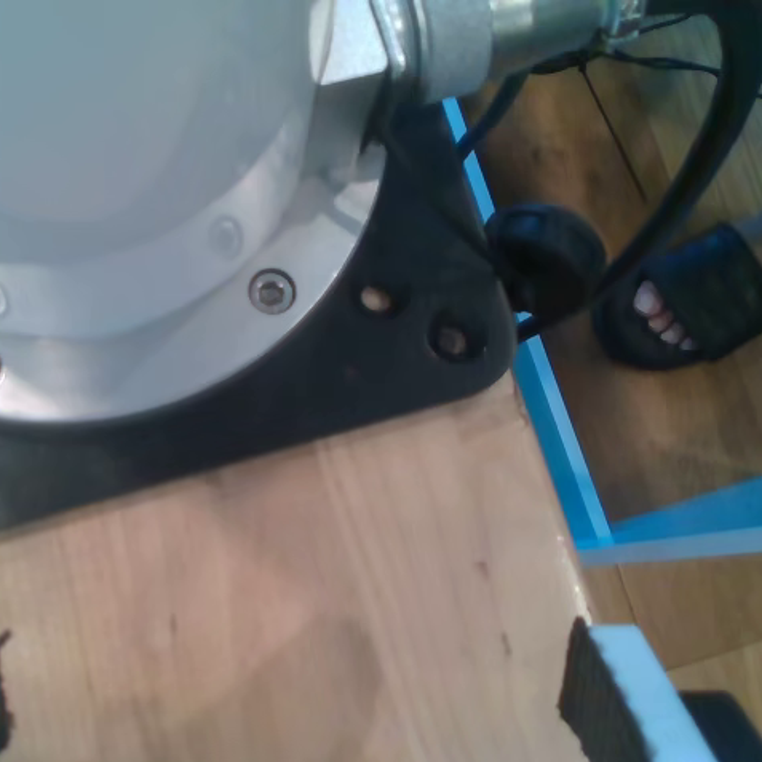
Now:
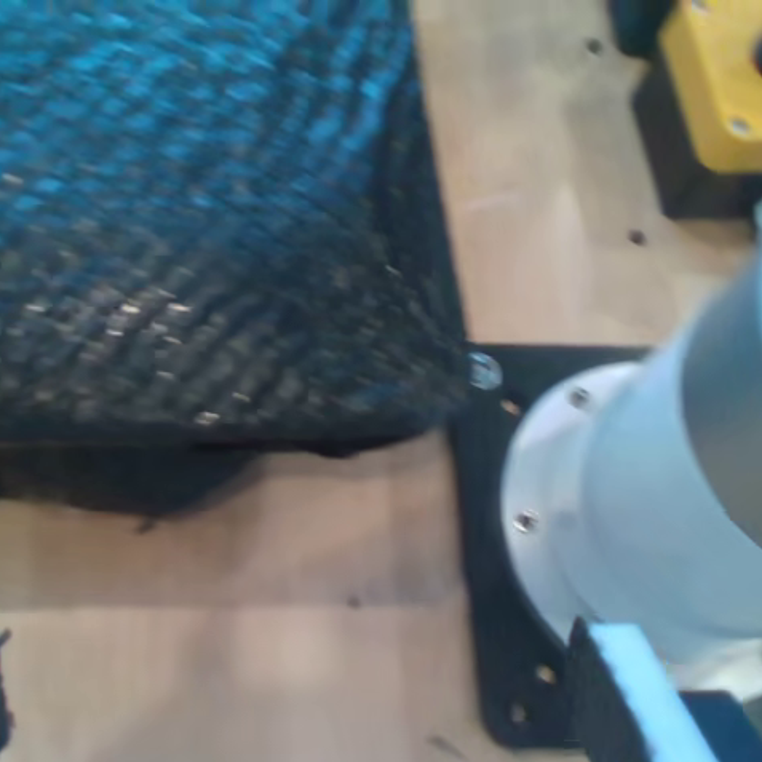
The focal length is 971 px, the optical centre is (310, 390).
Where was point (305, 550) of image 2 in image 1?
out of view
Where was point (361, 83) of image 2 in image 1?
out of view
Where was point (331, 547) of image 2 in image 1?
out of view
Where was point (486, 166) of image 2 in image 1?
out of view
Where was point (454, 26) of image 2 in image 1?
out of view
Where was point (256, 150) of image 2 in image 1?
out of view
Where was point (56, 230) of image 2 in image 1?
out of view
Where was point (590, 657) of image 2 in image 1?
on the gripper
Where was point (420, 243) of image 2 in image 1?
out of view
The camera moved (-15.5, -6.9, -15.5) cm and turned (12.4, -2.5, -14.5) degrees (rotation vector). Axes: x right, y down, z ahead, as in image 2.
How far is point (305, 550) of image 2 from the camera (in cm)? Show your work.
Match in image 1: out of view, so can't triangulate
Estimated depth ≈ 34.0 cm
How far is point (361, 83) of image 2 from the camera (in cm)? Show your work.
Match in image 1: out of view, so can't triangulate
Estimated depth ≈ 31.2 cm
